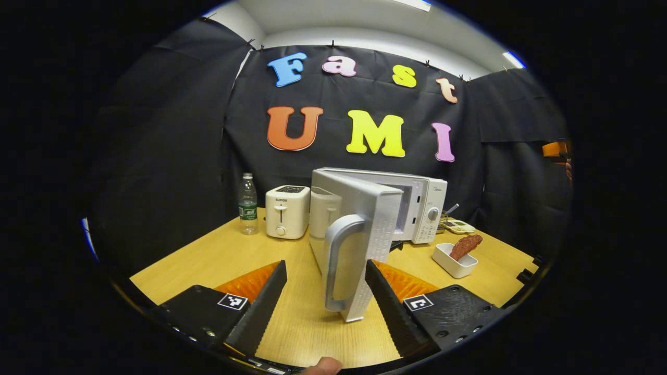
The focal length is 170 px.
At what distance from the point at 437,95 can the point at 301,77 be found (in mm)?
900

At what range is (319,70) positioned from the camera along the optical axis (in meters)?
0.781

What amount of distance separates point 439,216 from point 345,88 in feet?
2.929

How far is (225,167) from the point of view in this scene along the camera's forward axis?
777 millimetres

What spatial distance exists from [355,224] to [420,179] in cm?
37.2

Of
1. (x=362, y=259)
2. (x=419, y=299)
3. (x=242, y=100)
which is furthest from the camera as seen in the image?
(x=242, y=100)

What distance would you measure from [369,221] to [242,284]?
0.391ft

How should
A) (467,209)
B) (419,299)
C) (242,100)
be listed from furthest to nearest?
(467,209) > (242,100) > (419,299)

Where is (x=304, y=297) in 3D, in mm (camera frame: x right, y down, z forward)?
(-48, 220, 236)

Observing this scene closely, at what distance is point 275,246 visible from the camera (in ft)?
1.377

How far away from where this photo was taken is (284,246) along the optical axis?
42.3 centimetres

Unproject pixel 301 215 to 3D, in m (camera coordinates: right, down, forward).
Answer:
(-0.085, 0.089, 0.474)

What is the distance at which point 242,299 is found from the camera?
0.205ft

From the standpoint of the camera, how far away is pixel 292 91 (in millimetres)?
786

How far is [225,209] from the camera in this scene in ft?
2.681

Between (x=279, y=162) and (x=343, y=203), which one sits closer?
(x=343, y=203)

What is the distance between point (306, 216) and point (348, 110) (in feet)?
2.281

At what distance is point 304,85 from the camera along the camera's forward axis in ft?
2.577

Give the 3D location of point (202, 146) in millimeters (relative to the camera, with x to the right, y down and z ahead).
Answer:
(-641, -241, 626)

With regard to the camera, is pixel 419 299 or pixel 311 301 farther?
pixel 311 301

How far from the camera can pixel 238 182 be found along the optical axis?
80.2 cm

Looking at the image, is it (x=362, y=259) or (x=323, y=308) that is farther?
(x=323, y=308)

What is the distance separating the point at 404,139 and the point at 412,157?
0.405ft
